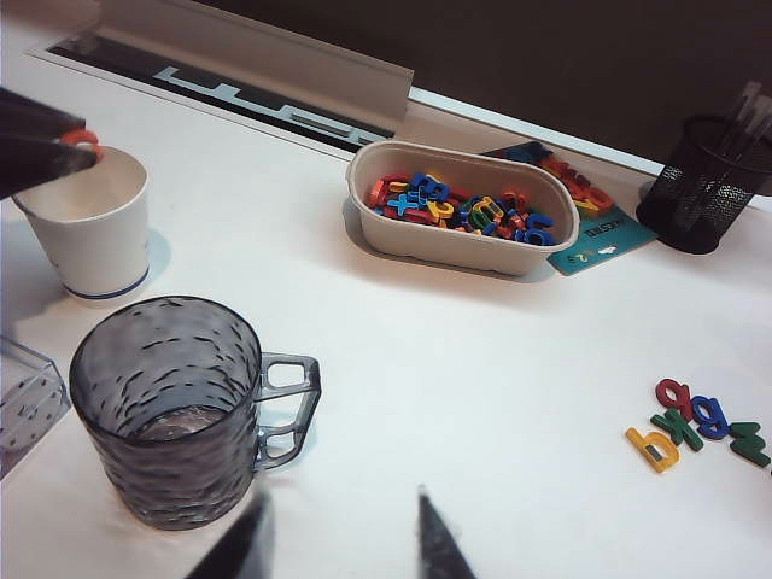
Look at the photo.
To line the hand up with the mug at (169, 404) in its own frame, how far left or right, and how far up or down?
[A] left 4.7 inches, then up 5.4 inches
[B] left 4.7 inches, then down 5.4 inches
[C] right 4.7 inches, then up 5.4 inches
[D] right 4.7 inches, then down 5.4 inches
[B] left 4.7 inches, then down 5.4 inches

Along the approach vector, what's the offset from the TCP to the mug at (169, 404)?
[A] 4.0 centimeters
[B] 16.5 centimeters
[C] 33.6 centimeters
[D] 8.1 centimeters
[B] 16.5 centimeters

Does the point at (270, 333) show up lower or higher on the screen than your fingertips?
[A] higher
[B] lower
[A] higher

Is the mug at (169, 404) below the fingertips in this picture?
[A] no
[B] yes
[A] no

